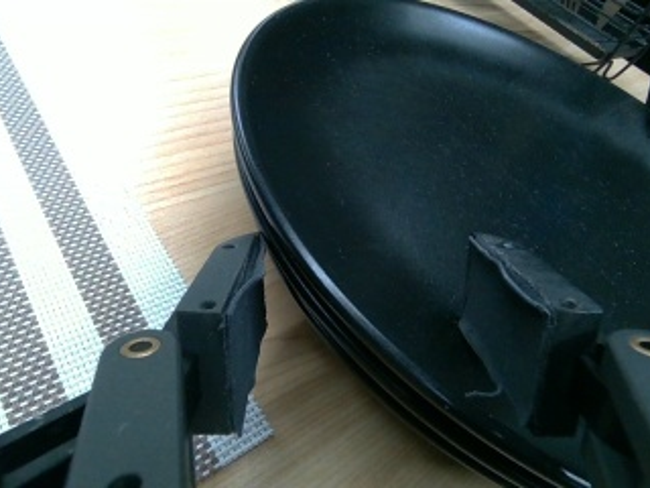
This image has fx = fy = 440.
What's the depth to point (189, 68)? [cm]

20

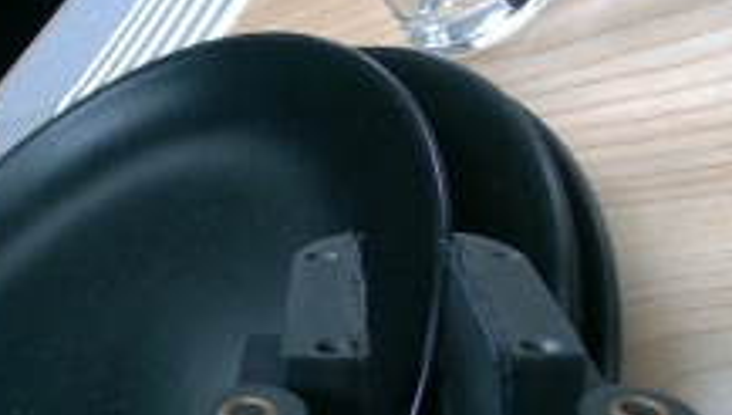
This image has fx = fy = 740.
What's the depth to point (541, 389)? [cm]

7

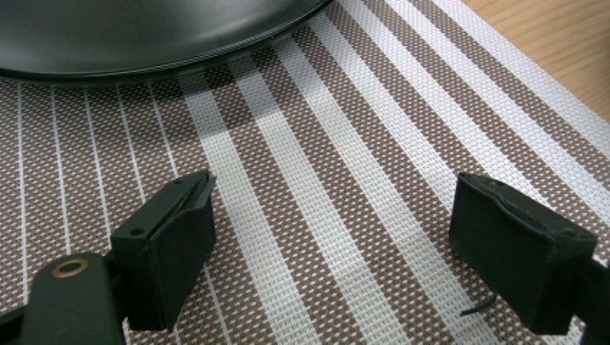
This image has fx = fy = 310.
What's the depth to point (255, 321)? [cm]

9

